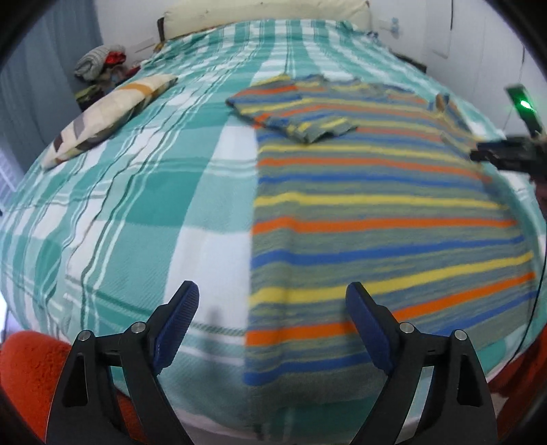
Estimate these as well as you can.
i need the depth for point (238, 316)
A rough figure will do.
roughly 13 cm
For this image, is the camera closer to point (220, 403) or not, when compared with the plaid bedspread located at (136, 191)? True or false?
true
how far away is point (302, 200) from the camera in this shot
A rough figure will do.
roughly 18 cm
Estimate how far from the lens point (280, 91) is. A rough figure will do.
roughly 31 cm
